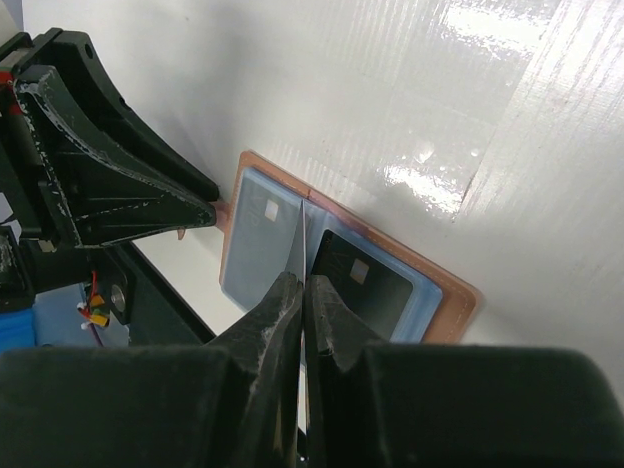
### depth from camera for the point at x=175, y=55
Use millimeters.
About 275 mm.

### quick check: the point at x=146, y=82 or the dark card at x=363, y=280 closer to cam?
The dark card at x=363, y=280.

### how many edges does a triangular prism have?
9 edges

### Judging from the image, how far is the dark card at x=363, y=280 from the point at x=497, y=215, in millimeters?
About 69 mm.

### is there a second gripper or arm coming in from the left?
Yes, a black one

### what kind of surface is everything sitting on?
It's a smooth, glossy white tabletop with light reflecting off it.

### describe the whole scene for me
A tan-edged, wallet-like item with light blue inner panels lies open on a shiny white surface, with a dark card-like rectangle on its right side. A black gripper reaches in from the left by its edge, and another pair of dark jaws fills the bottom of the view. Some small colorful items are visible at the lower left.

